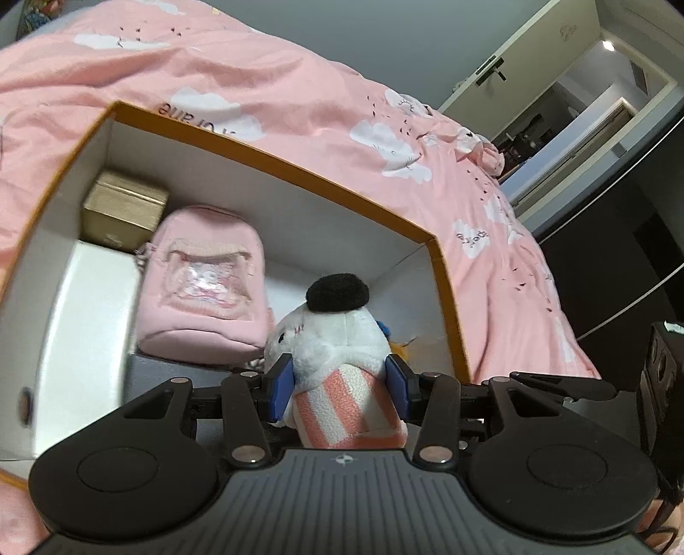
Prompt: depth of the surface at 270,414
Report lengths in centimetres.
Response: 10.1

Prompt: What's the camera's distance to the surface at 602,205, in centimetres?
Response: 149.5

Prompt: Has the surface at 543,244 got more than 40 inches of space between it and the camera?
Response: yes

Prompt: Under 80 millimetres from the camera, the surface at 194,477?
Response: yes

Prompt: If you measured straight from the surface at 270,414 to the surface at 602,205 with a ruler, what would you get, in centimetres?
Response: 226.6

